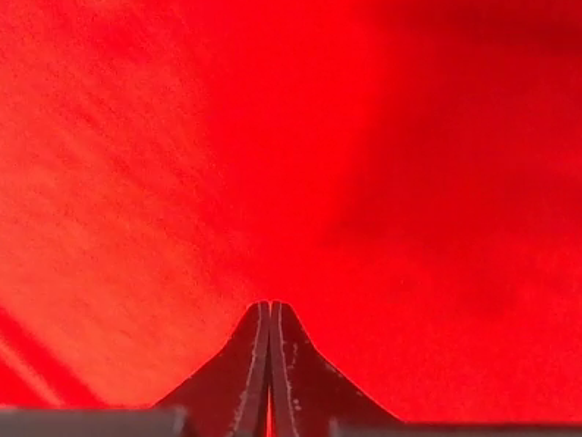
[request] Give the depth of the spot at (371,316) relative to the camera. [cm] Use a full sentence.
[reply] Looking through the camera, the spot at (371,316) is about 16.3 cm away.
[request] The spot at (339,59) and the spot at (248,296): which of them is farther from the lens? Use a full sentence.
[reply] Seen from the camera, of the spot at (339,59) and the spot at (248,296) the further one is the spot at (248,296).
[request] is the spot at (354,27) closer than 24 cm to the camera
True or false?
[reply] True
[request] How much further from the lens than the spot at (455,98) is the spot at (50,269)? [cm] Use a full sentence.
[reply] Along the optical axis, the spot at (50,269) is offset behind the spot at (455,98) by 9.8 cm.
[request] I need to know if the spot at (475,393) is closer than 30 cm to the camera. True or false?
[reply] True
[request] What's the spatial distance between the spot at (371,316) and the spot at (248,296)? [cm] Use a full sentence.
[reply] The direct distance between the spot at (371,316) and the spot at (248,296) works out to 4.1 cm.
